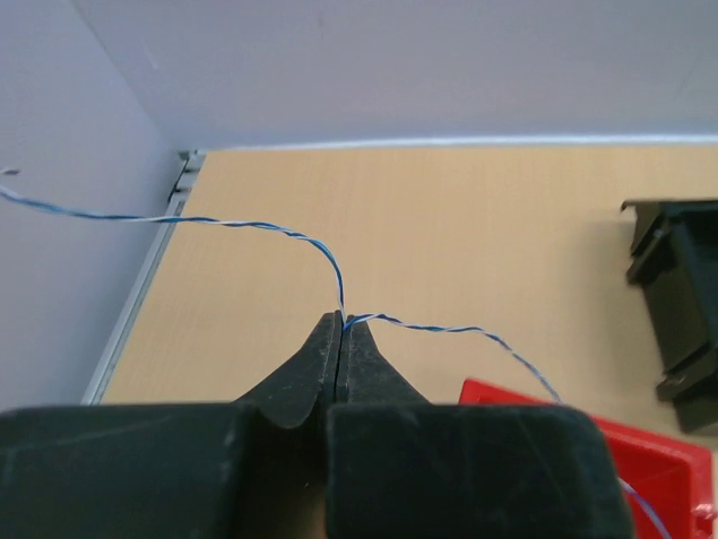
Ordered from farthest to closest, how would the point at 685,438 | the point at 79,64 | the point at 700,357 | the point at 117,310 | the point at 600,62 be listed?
1. the point at 117,310
2. the point at 79,64
3. the point at 600,62
4. the point at 685,438
5. the point at 700,357

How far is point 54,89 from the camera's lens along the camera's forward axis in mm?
365

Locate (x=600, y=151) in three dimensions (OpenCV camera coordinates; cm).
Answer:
(22.6, -11.0, 40.9)

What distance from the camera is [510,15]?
1.113 ft

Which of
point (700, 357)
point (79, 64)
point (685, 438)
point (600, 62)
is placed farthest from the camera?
point (79, 64)

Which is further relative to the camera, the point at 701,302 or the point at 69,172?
the point at 69,172

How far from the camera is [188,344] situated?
1.217 ft

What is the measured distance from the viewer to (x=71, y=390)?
0.384 m

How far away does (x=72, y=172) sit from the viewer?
38.4 cm

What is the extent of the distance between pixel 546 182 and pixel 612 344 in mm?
158

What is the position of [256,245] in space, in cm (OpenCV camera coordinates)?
(-9.6, -2.2, 41.5)

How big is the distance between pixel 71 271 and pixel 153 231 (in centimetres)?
11.0

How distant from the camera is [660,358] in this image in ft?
0.993

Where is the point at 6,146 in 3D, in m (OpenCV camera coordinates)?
(-0.261, -0.091, 0.327)

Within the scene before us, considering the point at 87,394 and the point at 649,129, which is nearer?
the point at 87,394

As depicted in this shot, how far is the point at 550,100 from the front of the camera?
0.398 meters

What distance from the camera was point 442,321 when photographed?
344mm

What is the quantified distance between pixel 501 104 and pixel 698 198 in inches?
7.26

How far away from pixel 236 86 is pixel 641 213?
37.2 centimetres

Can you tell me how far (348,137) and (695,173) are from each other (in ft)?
1.057

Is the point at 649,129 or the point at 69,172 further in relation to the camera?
the point at 649,129

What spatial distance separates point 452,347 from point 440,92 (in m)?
0.235

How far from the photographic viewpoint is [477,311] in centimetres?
34.4
